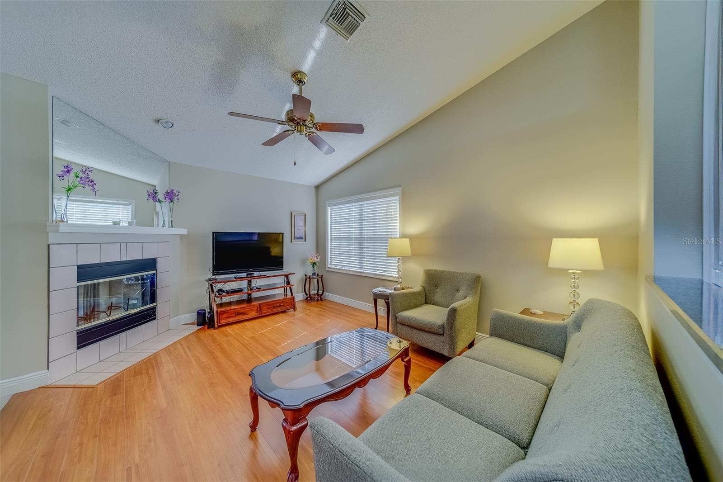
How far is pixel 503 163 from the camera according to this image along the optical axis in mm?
2688

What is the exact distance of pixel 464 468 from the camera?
888 millimetres

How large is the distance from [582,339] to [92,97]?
419cm

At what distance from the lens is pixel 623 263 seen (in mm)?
2068

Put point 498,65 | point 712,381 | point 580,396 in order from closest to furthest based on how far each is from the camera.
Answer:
point 712,381
point 580,396
point 498,65

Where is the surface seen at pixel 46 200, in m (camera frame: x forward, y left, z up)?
(2.12, 2.77, 0.36)

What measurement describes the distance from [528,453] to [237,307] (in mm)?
3804

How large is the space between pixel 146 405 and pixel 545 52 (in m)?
4.76

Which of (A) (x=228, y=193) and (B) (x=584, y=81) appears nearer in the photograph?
(B) (x=584, y=81)

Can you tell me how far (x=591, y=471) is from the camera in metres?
0.42

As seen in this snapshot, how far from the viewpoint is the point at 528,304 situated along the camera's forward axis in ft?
8.35

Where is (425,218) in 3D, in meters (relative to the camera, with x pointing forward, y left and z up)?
(3.39, -0.90, 0.32)

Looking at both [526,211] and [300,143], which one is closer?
[526,211]

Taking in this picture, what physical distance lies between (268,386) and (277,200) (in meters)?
3.72

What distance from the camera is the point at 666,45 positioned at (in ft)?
4.09

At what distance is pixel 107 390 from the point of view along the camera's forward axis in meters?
2.06

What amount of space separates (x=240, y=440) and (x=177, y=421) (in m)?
0.55

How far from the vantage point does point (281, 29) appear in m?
1.88

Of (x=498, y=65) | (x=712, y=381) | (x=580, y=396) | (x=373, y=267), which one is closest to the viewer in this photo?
(x=712, y=381)

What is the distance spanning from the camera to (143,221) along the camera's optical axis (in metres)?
3.18

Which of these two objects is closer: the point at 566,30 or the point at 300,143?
the point at 566,30

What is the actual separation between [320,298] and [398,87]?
389 cm

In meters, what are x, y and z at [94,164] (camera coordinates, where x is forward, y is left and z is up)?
(2.65, 2.93, 0.84)
